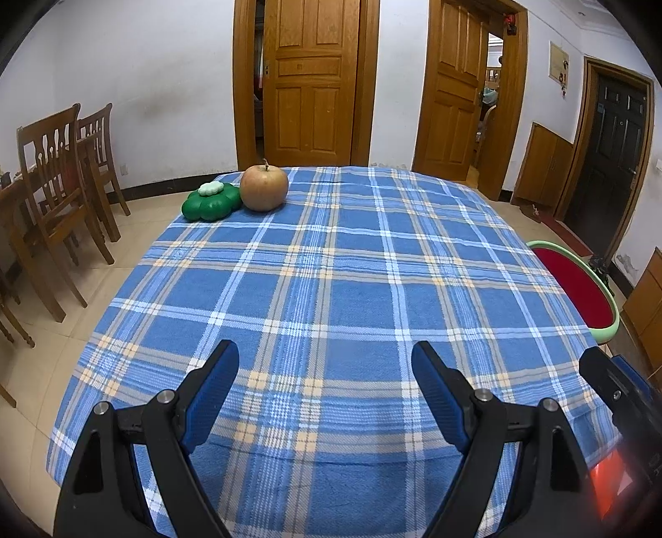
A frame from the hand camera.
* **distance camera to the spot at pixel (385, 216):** 1.1 feet
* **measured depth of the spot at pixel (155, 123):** 4.6 feet
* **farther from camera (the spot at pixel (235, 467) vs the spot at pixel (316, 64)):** the spot at pixel (316, 64)
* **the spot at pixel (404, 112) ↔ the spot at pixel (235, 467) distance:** 6.6 feet
